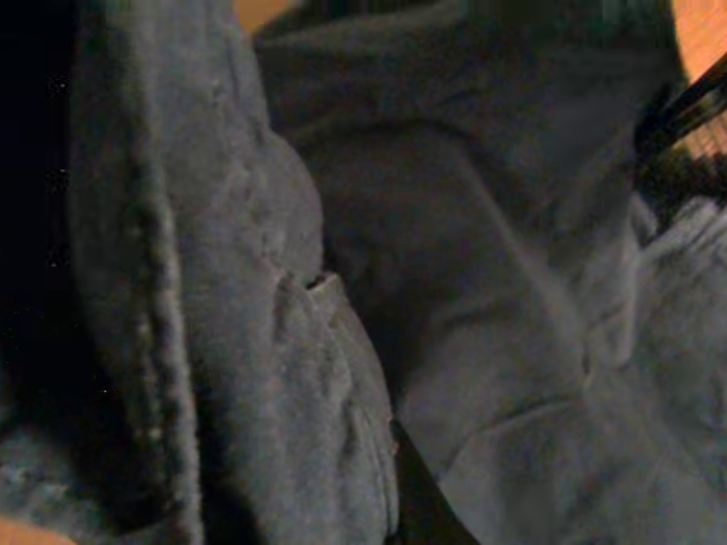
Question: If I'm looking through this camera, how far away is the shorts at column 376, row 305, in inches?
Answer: From the viewpoint of this photo, the shorts at column 376, row 305 is 8.0 inches away.

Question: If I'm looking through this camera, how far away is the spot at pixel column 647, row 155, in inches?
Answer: From the viewpoint of this photo, the spot at pixel column 647, row 155 is 8.6 inches away.

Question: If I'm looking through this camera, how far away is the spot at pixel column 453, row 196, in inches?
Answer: From the viewpoint of this photo, the spot at pixel column 453, row 196 is 8.2 inches away.

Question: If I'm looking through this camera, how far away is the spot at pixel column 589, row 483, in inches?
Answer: From the viewpoint of this photo, the spot at pixel column 589, row 483 is 8.6 inches away.

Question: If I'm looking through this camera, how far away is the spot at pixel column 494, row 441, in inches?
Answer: From the viewpoint of this photo, the spot at pixel column 494, row 441 is 8.4 inches away.

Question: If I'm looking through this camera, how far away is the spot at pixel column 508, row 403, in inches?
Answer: From the viewpoint of this photo, the spot at pixel column 508, row 403 is 8.4 inches away.

